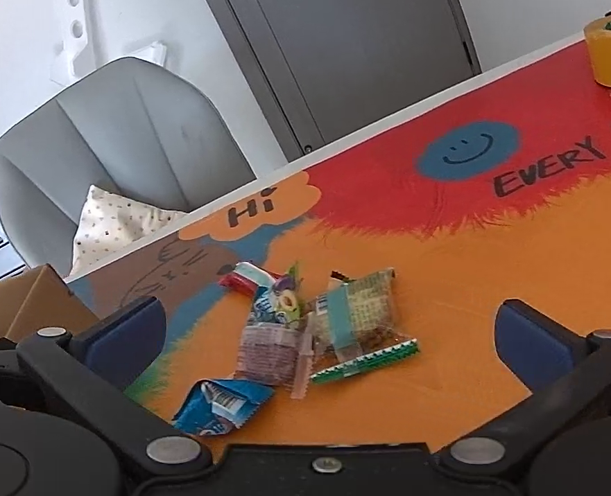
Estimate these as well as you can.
I want the one farther from the camera, point (x=290, y=176) or point (x=535, y=38). point (x=535, y=38)
Depth reading at point (x=149, y=132) (inches)? Number only. 37.2
Point (x=503, y=422) — depth (inches)? Number only. 2.6
